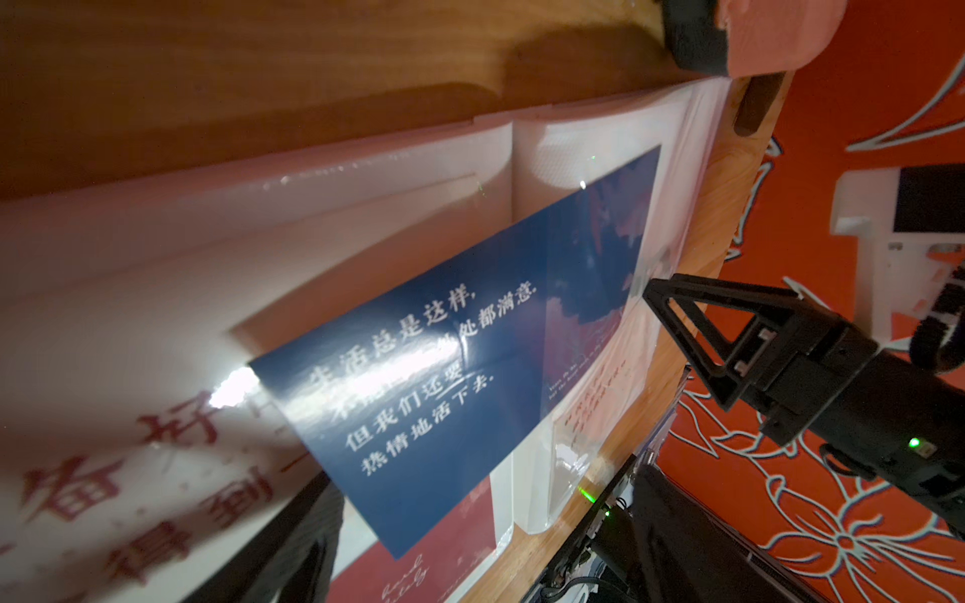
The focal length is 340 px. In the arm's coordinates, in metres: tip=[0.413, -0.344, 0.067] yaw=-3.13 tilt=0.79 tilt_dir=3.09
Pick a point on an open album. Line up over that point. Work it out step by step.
Open album: at (156, 261)
Spot straight below the gripper: (436, 430)
Error right in the picture ≈ -0.044 m
Error up in the picture ≈ 0.068 m
Picture right, in the arm's axes = (cos(yaw), sin(yaw)) = (cos(-3.13), sin(-3.13)) = (-1.000, -0.012)
Picture up, in the arm's axes = (-sin(yaw), cos(yaw)) = (0.012, -1.000)
Move = error right × picture right + error up × picture up = -0.044 × (-1.000, -0.012) + 0.068 × (0.012, -1.000) = (0.045, -0.067) m
Goal = tip + move = (0.413, -0.344) + (0.045, -0.067) = (0.458, -0.411) m
Distance to move = √(0.045² + (-0.067)²) = 0.081 m
Lined up already (within 0.02 m)? 0.081 ≥ 0.02, so no
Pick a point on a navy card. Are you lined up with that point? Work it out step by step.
Navy card: at (443, 365)
Spot straight below the gripper: (436, 430)
Error right in the picture ≈ 0.005 m
Error up in the picture ≈ 0.023 m
Picture right, in the arm's axes = (cos(yaw), sin(yaw)) = (cos(-3.13), sin(-3.13)) = (-1.000, -0.012)
Picture up, in the arm's axes = (-sin(yaw), cos(yaw)) = (0.012, -1.000)
Move = error right × picture right + error up × picture up = 0.005 × (-1.000, -0.012) + 0.023 × (0.012, -1.000) = (-0.005, -0.023) m
Goal = tip + move = (0.413, -0.344) + (-0.005, -0.023) = (0.408, -0.367) m
Distance to move = √((-0.005)² + (-0.023)²) = 0.024 m
Lined up (within 0.02 m)? 0.024 ≥ 0.02, so no
